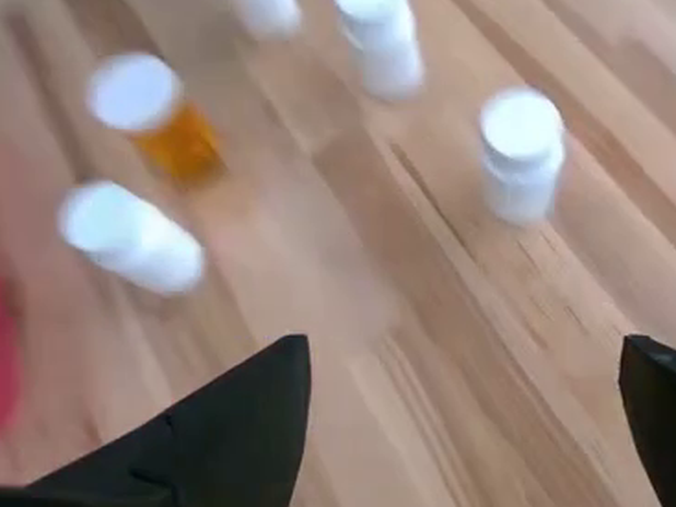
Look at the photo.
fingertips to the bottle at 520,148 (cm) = right: 3.5, up: 0.7 and forward: 17.1
